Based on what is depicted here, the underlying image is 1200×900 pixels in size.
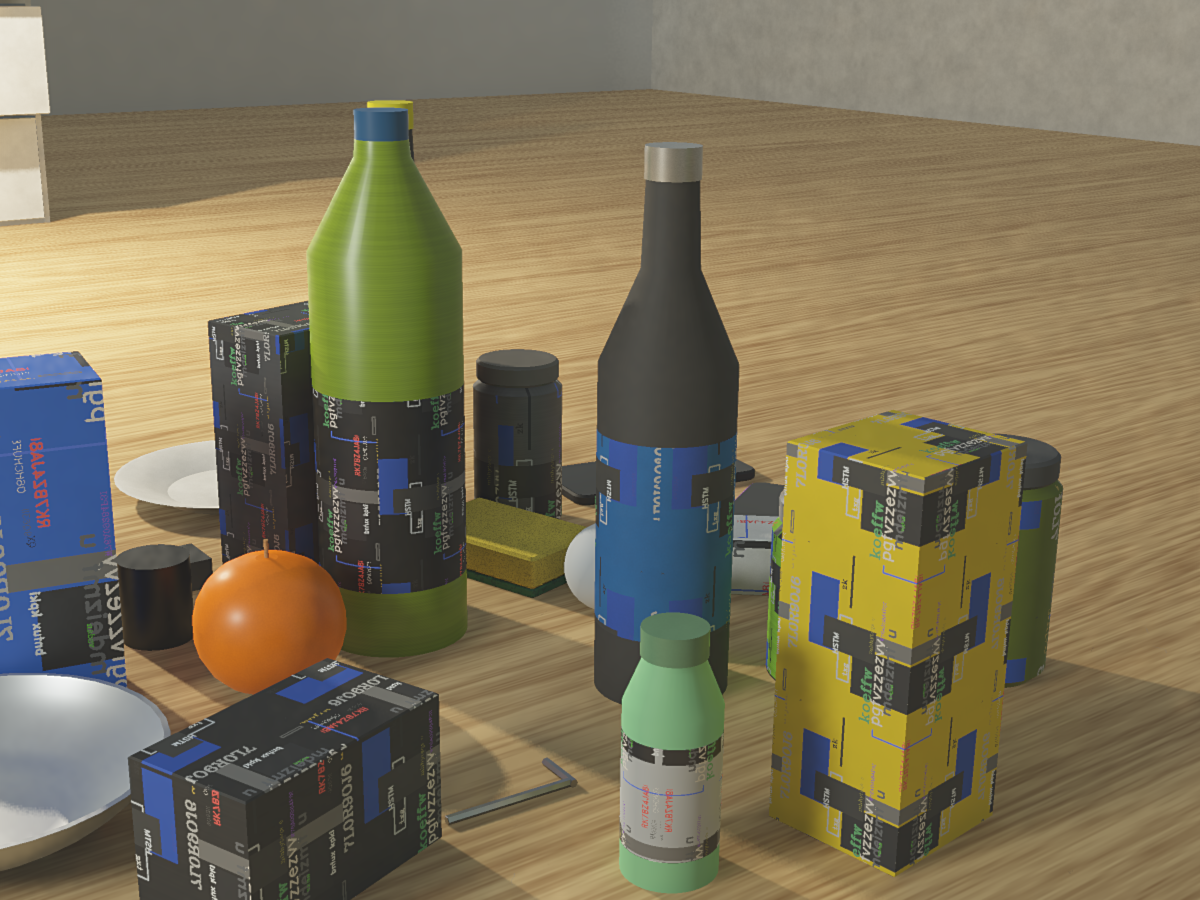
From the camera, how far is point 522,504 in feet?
3.663

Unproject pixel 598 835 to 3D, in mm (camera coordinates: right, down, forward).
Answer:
(-1, 180, 737)

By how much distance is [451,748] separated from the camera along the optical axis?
2.682ft

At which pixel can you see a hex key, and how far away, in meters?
[517,797], 0.763 meters

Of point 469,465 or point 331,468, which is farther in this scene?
point 469,465

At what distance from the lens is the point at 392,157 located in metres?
0.869

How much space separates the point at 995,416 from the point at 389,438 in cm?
73.7

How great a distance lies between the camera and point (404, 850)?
710 millimetres

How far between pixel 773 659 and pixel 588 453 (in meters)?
0.460

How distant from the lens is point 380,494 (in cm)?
89.5

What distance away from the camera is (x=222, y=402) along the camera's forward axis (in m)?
0.955

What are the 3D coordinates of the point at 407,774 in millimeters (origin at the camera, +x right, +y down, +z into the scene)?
(-86, 144, 702)

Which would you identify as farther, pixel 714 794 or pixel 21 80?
pixel 21 80

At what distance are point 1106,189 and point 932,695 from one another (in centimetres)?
250.6

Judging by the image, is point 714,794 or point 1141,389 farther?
point 1141,389

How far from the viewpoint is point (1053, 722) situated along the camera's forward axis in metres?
0.854

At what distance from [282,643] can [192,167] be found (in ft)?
8.161

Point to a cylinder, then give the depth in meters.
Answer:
(155, 596), 0.920 meters

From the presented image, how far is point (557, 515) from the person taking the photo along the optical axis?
1138mm
